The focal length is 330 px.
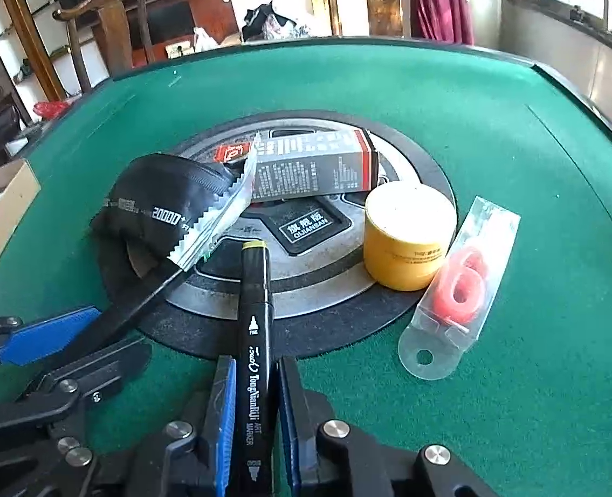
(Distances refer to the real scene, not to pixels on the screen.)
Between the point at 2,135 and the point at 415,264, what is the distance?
6.456 ft

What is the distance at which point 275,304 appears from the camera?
150 mm

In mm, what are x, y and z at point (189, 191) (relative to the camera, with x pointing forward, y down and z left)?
(138, -26, 50)

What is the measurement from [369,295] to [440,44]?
51.2 centimetres

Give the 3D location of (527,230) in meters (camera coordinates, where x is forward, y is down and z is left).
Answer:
(0.172, -0.014, -0.137)

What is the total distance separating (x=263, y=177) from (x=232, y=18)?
7.133 feet

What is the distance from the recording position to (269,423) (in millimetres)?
99

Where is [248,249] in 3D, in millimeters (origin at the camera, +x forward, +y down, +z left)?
(152, 0, 27)

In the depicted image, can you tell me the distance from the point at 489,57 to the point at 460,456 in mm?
584

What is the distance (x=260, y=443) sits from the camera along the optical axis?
0.309ft

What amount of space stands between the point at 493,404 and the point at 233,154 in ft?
0.604

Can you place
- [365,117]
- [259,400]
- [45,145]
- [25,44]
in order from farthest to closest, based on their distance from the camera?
[25,44] > [45,145] > [365,117] > [259,400]

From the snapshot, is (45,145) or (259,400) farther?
(45,145)

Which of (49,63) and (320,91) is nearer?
(320,91)

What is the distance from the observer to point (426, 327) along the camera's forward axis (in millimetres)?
135

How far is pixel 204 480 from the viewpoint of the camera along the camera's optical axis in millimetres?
58

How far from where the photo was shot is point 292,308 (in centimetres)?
14.9

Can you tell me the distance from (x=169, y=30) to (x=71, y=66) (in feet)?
3.174

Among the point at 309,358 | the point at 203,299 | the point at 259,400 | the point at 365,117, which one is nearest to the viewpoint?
the point at 259,400

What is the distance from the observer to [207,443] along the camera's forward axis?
2.66 inches

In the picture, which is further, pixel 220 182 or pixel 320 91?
pixel 320 91

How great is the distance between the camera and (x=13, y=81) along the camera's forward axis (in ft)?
5.701

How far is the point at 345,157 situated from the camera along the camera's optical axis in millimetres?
178
